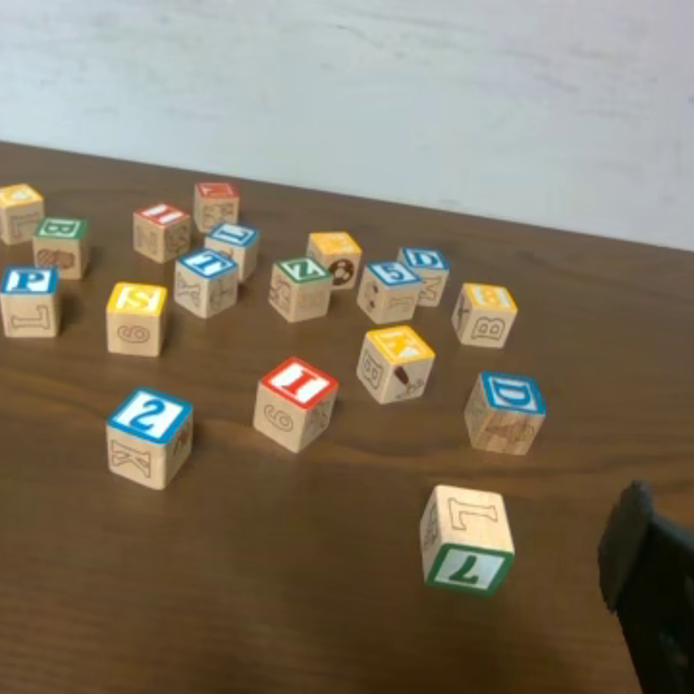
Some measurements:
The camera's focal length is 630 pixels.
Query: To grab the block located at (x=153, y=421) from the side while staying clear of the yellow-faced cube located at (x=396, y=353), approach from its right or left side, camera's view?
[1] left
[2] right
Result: 1
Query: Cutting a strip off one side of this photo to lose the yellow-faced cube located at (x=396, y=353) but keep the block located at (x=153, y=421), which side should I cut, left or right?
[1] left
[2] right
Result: 2
